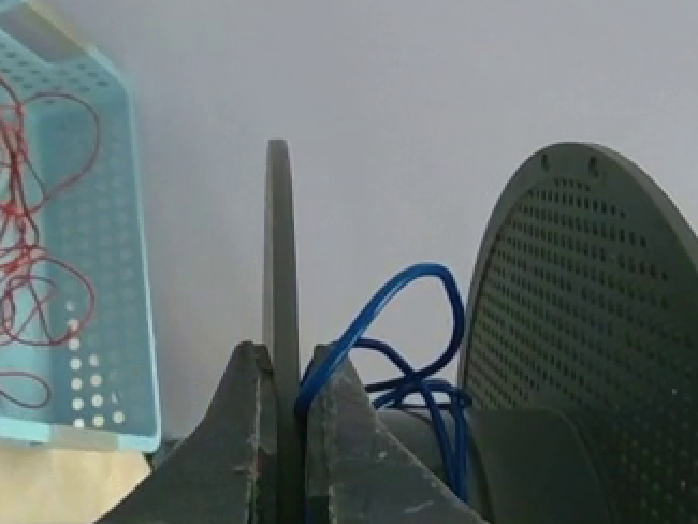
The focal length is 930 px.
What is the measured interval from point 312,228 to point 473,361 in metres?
0.545

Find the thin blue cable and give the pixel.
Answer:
[400,333]

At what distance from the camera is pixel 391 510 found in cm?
7.8

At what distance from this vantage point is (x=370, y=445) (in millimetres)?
95

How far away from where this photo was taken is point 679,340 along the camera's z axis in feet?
0.508

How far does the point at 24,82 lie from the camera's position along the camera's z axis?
692 mm

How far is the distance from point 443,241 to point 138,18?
306 millimetres

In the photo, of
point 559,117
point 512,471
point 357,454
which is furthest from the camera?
point 559,117

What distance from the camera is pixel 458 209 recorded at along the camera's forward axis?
2.514 ft

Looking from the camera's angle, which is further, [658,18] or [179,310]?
[179,310]

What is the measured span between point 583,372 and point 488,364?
0.049 meters

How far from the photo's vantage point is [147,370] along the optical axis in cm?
67.1

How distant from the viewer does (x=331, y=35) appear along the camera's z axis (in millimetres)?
703

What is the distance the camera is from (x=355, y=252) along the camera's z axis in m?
0.793

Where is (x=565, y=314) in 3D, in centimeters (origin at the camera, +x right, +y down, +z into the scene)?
(4.4, 1.1, 19.4)

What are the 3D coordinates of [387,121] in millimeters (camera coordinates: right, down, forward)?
(30, -111, 732)

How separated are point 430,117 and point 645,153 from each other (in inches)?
6.56
